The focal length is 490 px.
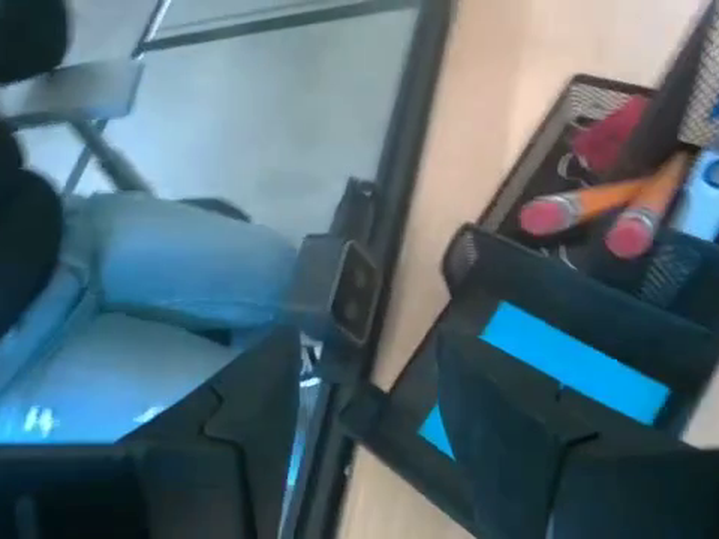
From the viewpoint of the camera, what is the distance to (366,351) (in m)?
0.254

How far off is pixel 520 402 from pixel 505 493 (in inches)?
0.62

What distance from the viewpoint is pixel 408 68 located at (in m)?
0.336

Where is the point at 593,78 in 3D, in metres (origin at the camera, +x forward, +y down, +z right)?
(0.237, -0.090, 0.110)

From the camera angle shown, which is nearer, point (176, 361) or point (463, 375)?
point (463, 375)

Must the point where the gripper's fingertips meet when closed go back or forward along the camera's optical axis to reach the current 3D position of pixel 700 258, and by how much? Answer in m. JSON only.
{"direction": "forward", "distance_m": 0.045}

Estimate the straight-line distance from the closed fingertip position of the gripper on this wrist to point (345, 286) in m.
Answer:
0.119

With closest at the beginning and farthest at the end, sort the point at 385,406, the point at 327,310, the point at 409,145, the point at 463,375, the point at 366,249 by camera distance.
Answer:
the point at 463,375
the point at 327,310
the point at 385,406
the point at 366,249
the point at 409,145

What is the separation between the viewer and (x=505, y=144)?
0.951ft

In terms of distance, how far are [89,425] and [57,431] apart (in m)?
0.042

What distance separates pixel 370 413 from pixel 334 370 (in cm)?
3.0

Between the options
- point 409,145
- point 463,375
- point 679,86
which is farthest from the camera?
point 409,145

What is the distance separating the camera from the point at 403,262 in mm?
279

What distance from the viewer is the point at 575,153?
9.53 inches

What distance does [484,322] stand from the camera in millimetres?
239

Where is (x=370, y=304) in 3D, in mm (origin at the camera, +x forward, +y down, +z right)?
(250, 18, 5)

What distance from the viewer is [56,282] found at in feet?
1.920

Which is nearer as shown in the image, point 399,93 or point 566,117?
point 566,117

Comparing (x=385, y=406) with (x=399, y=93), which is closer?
(x=385, y=406)

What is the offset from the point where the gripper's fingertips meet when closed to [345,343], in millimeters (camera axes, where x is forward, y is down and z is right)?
(129, 17, -11)

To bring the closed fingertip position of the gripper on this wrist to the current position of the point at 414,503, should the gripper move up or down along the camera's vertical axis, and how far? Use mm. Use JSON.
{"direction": "down", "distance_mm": 87}

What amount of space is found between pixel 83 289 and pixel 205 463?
0.671 metres

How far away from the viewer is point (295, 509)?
0.773 ft

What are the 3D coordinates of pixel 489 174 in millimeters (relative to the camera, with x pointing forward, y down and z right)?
(285, -54, 73)

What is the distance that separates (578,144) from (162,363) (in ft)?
1.757

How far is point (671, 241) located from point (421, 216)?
0.142 metres

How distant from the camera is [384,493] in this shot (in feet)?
0.752
